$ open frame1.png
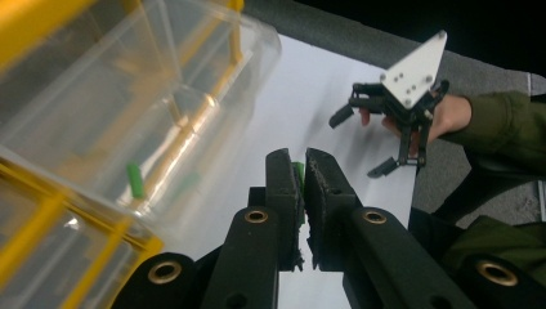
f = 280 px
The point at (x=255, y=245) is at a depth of 6.2 cm.
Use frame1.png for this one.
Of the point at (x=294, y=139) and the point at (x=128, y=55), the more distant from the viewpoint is the point at (x=294, y=139).
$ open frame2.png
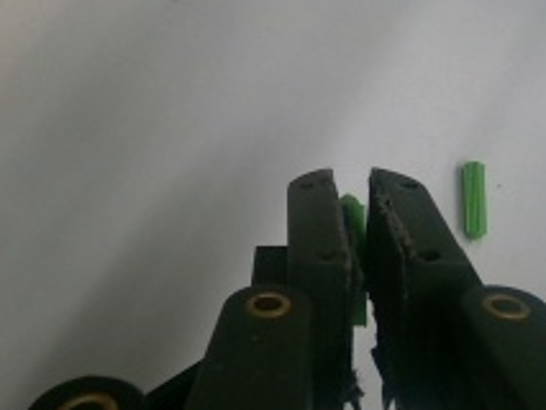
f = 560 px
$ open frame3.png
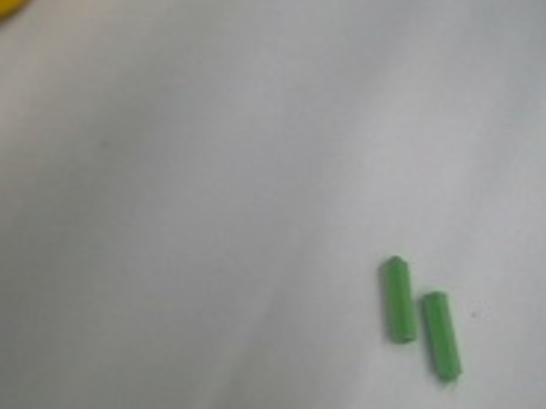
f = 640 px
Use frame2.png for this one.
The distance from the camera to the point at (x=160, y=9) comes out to 18.6 cm.
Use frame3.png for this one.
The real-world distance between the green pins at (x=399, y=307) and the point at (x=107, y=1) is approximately 14.9 cm.
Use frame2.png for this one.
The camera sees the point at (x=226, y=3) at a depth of 19.0 cm.
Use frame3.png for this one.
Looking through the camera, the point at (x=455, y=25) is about 24.2 cm away.
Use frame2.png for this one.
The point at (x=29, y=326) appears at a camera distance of 15.2 cm.
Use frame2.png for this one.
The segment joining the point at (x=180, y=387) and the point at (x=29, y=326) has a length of 10.0 cm.
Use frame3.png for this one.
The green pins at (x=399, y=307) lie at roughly 18.8 cm from the camera.
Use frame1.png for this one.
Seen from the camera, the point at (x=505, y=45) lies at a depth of 128.8 cm.
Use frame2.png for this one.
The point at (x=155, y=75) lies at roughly 17.8 cm from the camera.
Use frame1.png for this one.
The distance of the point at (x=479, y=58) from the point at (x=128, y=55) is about 173.5 cm.
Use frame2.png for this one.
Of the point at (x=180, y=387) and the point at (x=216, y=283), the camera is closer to the point at (x=180, y=387).
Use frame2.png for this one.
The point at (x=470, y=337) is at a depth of 6.7 cm.
